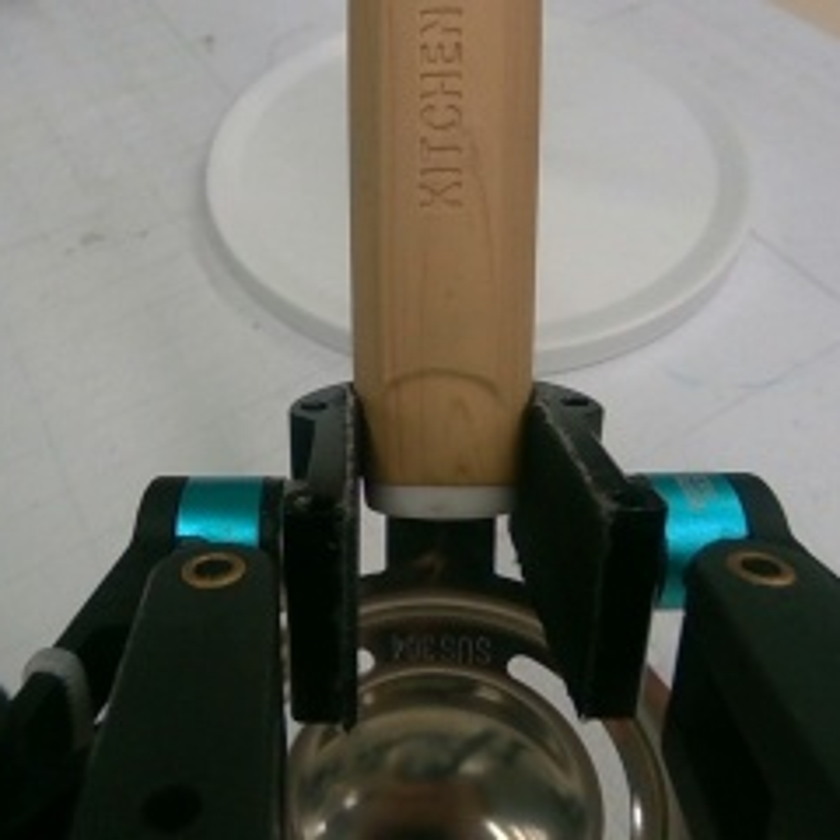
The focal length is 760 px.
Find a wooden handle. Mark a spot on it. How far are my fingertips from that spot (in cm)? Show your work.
Where the fingertips would meet: pixel (419, 463), depth ≈ 11.2 cm
Wooden handle: pixel (446, 54), depth ≈ 9.1 cm
Ahead = object depth − fingertip depth = 9.1 − 11.2 = -2.1 cm
Right of the fingertips ≈ 0.2 cm
Down from the fingertips ≈ -5.1 cm
Distance = √(ahead² + right² + down²) = √((-2.1)² + 0.2² + (-5.1)²) = 5.5 cm
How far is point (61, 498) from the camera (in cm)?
22.5
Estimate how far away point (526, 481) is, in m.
0.10
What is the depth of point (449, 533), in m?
0.10
